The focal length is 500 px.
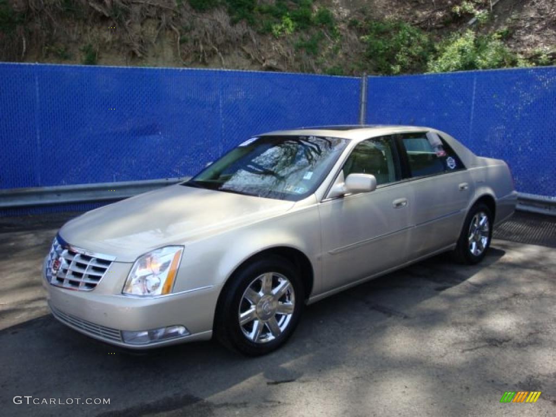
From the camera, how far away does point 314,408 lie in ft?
10.1

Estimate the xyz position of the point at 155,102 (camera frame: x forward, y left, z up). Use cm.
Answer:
(873, 213, 184)

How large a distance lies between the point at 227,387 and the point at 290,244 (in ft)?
3.64

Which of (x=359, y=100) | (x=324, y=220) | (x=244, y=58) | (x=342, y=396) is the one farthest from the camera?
(x=244, y=58)

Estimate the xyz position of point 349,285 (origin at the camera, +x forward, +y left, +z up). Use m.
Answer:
(4.41, -0.63, -0.68)

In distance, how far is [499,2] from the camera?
1575 centimetres

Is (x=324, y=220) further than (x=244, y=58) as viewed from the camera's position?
No

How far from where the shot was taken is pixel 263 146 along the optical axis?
4.96 m

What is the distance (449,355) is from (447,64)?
10306mm

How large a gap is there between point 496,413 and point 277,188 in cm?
227

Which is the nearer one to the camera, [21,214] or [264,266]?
[264,266]

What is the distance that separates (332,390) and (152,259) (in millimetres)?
1441

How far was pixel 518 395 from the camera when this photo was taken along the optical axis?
10.6 feet

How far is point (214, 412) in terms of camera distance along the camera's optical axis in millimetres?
3045

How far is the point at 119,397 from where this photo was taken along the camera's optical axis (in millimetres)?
3229

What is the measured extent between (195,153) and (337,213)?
18.2 ft

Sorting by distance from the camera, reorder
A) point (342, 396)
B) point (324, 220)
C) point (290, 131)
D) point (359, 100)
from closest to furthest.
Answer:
point (342, 396) → point (324, 220) → point (290, 131) → point (359, 100)

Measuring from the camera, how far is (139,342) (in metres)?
3.20

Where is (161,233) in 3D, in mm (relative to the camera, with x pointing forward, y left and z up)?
(3494, 806, -171)

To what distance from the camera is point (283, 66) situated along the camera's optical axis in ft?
44.8

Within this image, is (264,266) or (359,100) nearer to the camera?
(264,266)

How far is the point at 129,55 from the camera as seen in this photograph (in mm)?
12141

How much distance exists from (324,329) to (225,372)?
1.03 m
